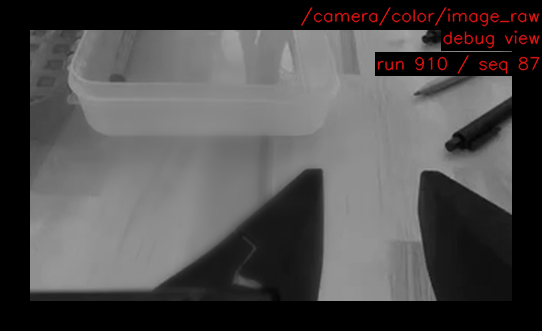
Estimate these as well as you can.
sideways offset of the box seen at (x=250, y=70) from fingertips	0.06 m left
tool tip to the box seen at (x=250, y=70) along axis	0.21 m
